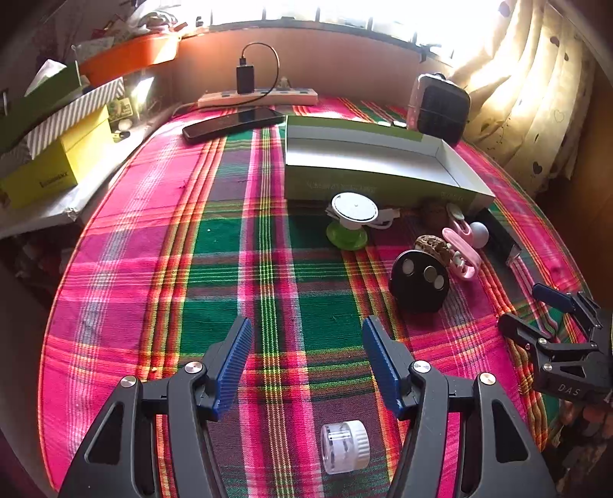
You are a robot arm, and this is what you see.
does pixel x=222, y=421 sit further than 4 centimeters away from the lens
Yes
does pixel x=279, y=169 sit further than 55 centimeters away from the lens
No
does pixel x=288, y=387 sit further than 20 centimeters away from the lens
No
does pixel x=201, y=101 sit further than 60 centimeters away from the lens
No
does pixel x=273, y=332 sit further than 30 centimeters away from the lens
No
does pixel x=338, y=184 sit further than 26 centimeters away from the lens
No
